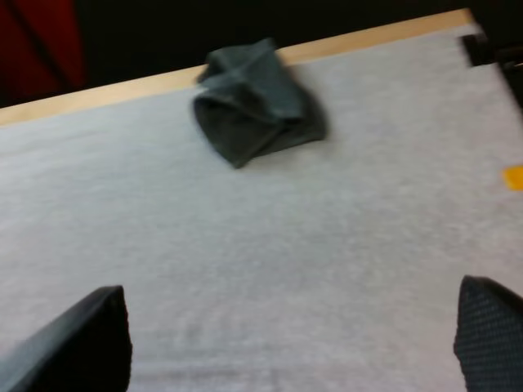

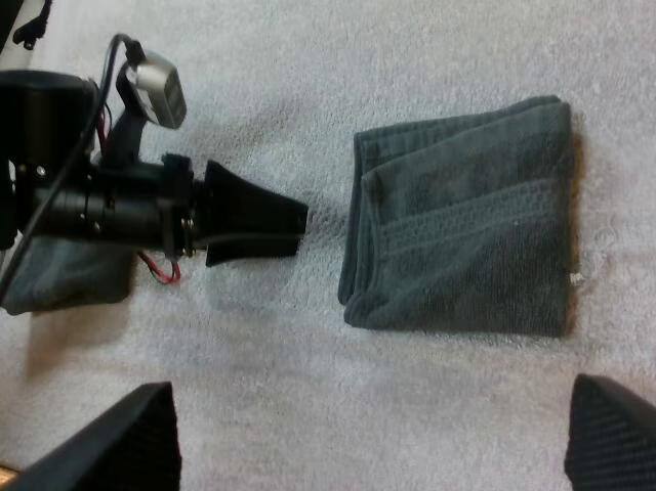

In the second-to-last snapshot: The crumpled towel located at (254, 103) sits 60.7 cm from the camera.
